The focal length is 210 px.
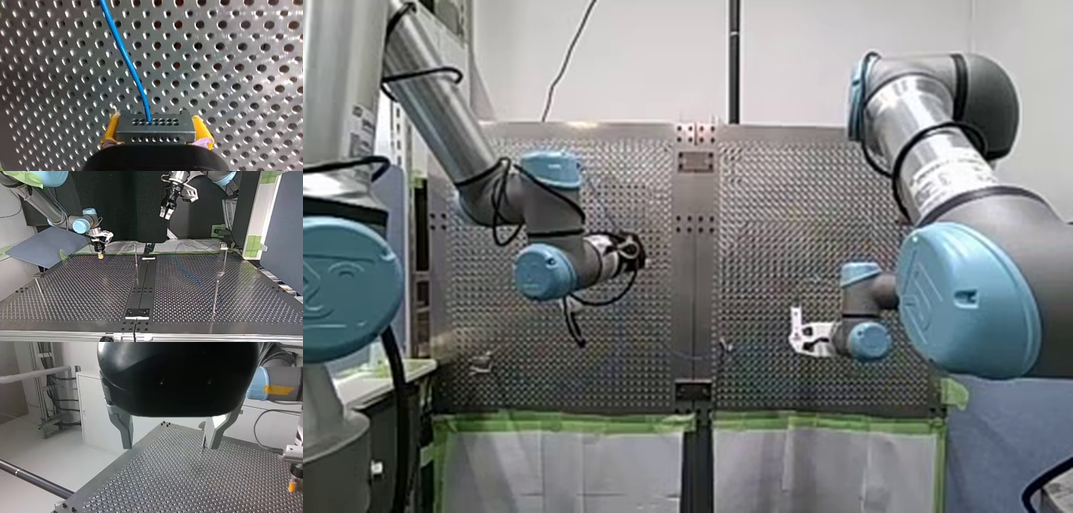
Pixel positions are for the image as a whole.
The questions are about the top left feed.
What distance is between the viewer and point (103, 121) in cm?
25.7

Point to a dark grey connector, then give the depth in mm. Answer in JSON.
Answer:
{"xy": [155, 128], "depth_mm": 111}

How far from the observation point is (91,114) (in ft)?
0.841

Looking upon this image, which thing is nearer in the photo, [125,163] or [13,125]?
[125,163]

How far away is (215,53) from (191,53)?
22mm

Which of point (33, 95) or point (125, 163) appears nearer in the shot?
point (125, 163)

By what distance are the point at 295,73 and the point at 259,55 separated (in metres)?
0.037

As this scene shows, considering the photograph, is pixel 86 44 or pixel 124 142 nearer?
pixel 124 142

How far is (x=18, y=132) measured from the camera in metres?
0.288

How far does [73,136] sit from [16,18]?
149mm

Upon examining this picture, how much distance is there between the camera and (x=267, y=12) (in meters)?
0.189

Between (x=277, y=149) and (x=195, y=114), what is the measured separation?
0.317ft

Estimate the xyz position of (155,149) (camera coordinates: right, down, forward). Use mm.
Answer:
(1, 22, 83)

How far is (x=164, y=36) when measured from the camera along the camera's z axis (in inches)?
8.33

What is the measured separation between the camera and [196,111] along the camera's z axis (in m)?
0.233

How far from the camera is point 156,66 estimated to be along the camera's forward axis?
226 mm

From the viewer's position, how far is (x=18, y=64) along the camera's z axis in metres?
0.249

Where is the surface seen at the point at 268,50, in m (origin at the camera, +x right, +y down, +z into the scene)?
(0.108, -0.038, 0.200)
